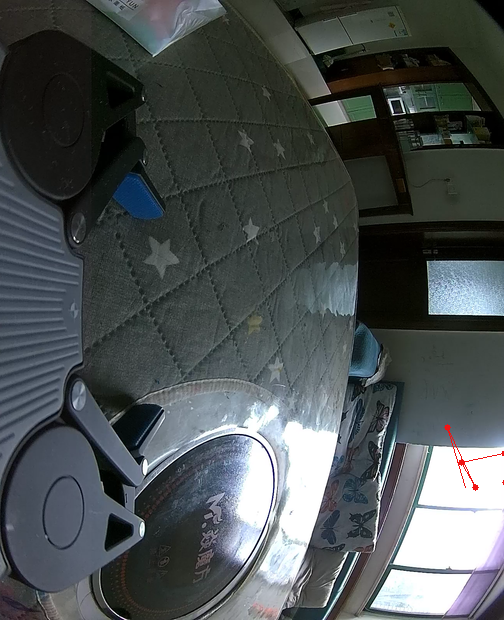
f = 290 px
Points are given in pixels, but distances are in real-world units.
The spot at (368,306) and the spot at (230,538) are 220.3 centimeters apart.
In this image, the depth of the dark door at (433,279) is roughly 200.1 centimeters.
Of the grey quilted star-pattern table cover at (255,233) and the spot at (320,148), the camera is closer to the grey quilted star-pattern table cover at (255,233).
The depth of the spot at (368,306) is 212.2 centimeters.
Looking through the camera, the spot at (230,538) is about 23.4 centimeters away.
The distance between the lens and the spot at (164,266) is 17.2 centimeters.
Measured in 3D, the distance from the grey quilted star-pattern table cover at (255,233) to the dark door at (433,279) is 245.3 centimeters.
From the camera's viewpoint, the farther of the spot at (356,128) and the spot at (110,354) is the spot at (356,128).
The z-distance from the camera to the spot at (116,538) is 7.0 centimeters.
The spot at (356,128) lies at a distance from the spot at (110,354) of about 325.5 centimeters.
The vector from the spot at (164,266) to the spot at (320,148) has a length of 38.7 centimeters.
